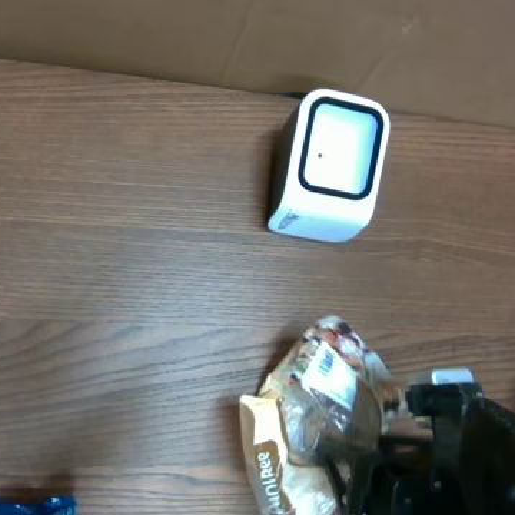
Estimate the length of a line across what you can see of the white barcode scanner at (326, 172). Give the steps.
True span: about 13.8 cm
Endpoints: (314, 240), (341, 93)
Span in the image = sqrt((341 - 314)^2 + (240 - 93)^2) = 149 px
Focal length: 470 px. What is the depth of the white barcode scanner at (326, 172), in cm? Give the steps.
Distance from the camera = focal length * true span / span in the image = 470 * 13.8 / 149 = 43.5 cm
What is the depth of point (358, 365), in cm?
41.3
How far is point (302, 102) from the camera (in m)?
0.411
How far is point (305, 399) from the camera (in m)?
0.399
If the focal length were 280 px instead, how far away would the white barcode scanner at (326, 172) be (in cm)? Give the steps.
Distance from the camera = focal length * true span / span in the image = 280 * 13.8 / 149 = 25.9 cm
